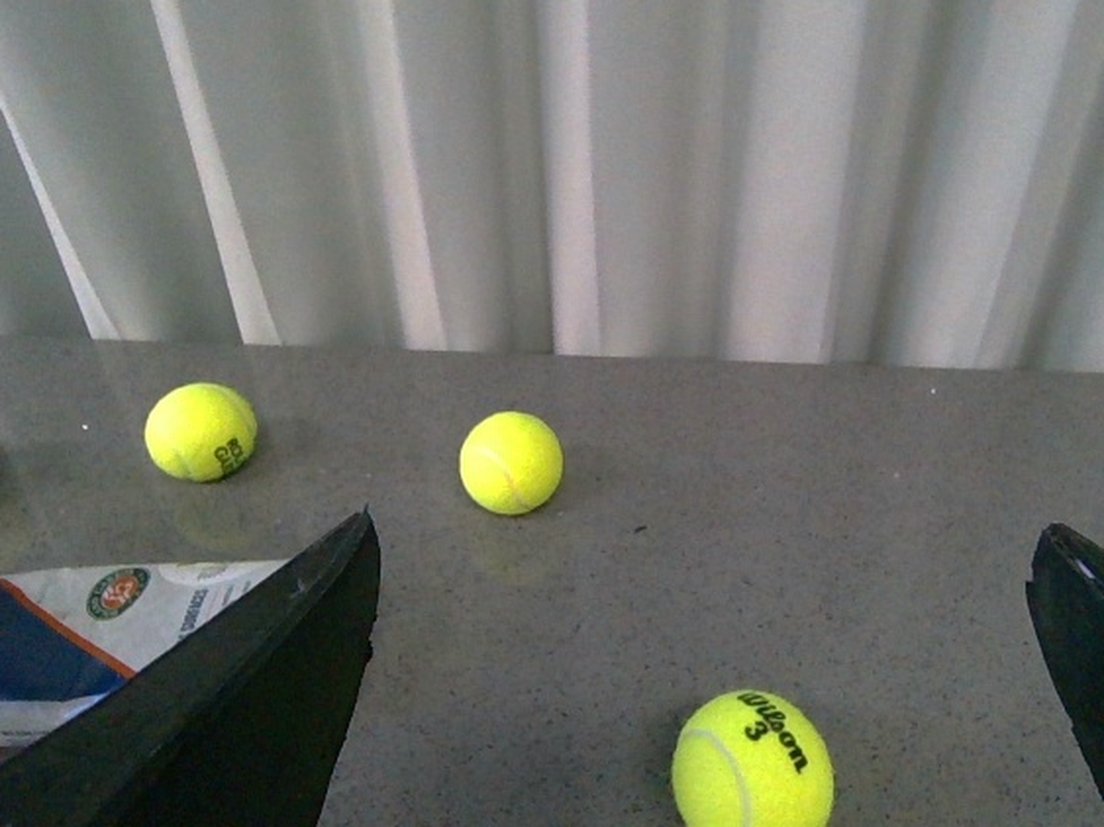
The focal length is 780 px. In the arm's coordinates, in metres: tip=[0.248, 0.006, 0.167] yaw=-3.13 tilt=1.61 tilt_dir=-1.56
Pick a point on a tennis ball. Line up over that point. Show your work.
Tennis ball: at (752, 767)
Spot straight below the gripper: below the picture
Gap right in the picture ≈ 0.034 m
Gap up in the picture ≈ 0.123 m
Picture right, in the arm's axes = (cos(yaw), sin(yaw)) = (cos(-3.13), sin(-3.13)) = (-1.000, -0.012)
Picture up, in the arm's axes = (-sin(yaw), cos(yaw)) = (0.012, -1.000)
Move = gap right × picture right + gap up × picture up = 0.034 × (-1.000, -0.012) + 0.123 × (0.012, -1.000) = (-0.033, -0.123) m
New position = tip + move = (0.248, 0.006) + (-0.033, -0.123) = (0.215, -0.117) m
Distance to move = √((-0.033)² + (-0.123)²) = 0.127 m
Lined up before the move (within 0.02 m)? 0.127 ≥ 0.02, so no
